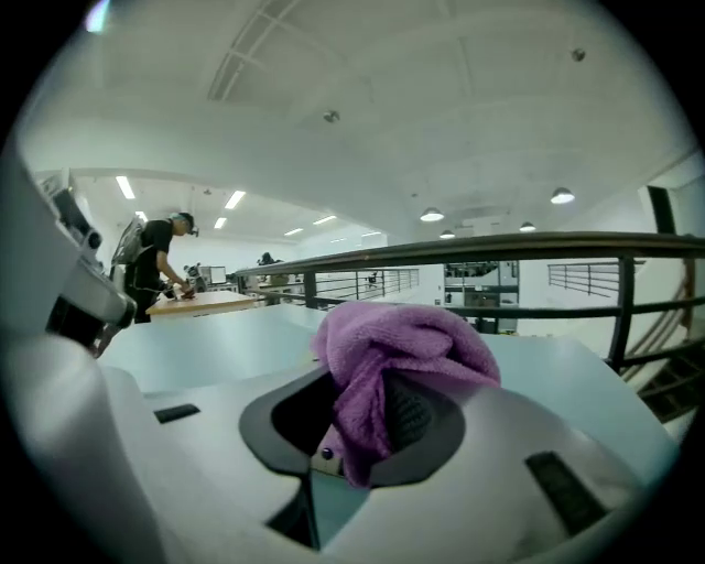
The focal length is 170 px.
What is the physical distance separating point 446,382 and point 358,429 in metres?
0.058

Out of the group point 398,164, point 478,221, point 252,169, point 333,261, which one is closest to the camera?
point 333,261

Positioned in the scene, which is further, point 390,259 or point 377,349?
point 390,259

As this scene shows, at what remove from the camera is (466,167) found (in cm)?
287.1

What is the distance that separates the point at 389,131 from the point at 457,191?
251.9 centimetres

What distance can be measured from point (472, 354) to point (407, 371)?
0.123 ft

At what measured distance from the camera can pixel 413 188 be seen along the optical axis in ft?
12.835

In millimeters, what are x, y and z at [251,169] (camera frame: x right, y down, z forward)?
(-1661, -1810, 2175)

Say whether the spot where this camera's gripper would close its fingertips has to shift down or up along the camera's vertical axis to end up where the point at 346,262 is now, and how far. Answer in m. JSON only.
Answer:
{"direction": "up", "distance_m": 0.130}

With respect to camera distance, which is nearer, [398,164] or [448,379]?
[448,379]

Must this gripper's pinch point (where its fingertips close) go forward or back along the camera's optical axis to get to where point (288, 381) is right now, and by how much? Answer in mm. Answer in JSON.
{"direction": "back", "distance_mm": 35}

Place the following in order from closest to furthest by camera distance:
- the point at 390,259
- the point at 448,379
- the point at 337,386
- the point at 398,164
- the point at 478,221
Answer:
the point at 448,379 → the point at 337,386 → the point at 390,259 → the point at 398,164 → the point at 478,221

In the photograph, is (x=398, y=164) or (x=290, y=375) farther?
(x=398, y=164)

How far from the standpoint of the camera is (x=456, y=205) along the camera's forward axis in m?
4.230

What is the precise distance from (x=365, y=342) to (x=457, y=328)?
4.8 cm

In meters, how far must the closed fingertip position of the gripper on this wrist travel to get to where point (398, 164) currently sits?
4.120

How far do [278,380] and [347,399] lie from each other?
4.1 cm

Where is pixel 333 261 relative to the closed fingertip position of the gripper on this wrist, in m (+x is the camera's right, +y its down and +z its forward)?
(-0.091, -0.140, 0.688)

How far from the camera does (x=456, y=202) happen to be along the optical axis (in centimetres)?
410.1

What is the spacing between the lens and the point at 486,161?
2485mm

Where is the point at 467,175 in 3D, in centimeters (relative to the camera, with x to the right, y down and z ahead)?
(268.1, -244.6, 308.0)

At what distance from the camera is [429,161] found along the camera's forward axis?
295.8 cm

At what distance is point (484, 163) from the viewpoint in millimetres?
2568

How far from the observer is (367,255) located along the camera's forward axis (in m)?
0.681

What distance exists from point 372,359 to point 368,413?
0.036 metres

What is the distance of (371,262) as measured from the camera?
2.212 ft

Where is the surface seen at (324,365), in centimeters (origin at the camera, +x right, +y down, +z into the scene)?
(-1.7, 5.1, 9.2)
